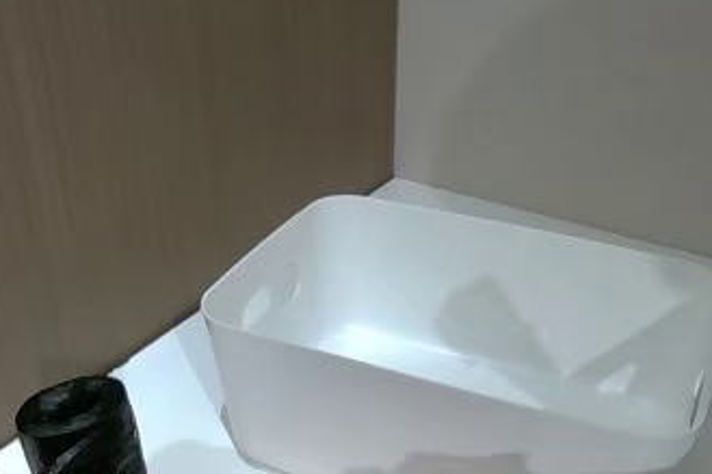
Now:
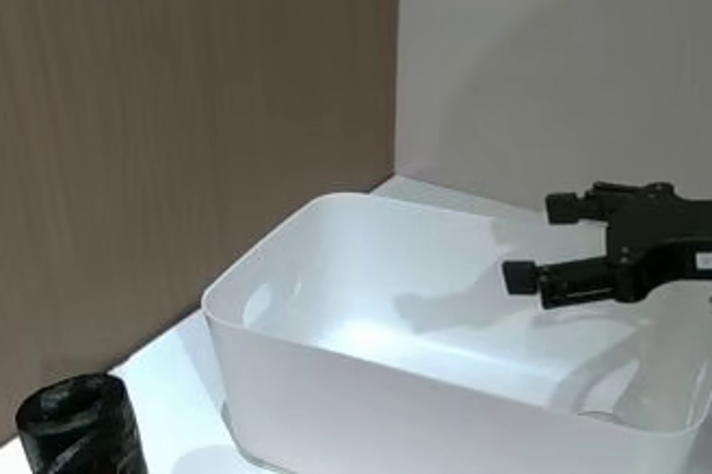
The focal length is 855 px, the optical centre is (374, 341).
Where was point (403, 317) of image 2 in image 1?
[401, 319]
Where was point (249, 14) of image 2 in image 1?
[248, 16]
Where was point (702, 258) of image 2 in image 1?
moved
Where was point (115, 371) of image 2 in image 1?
[115, 373]
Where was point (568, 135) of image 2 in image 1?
[566, 137]
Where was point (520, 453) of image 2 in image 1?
[518, 455]
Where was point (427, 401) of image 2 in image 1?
[426, 403]
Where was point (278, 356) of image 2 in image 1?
[276, 358]
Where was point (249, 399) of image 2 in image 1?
[248, 401]
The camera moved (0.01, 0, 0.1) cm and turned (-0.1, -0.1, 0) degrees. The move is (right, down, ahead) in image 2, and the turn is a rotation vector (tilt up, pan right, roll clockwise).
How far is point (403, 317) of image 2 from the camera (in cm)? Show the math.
Match in image 1: (401, 319)
Lens distortion: small
Corrected for the turn = (401, 319) rotated by (0.1, 0.1, 0) degrees = (402, 318)
Shift in x = 402 - 403 = -1 px, too small to triangulate
Depth ≈ 67.5 cm
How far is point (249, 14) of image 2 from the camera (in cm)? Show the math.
Match in image 1: (248, 16)
Lens distortion: small
Corrected for the turn = (248, 16) rotated by (0.1, 0.1, 0) degrees = (249, 14)
Shift in x = 249 - 249 = 0 px, too small to triangulate
Depth ≈ 66.5 cm
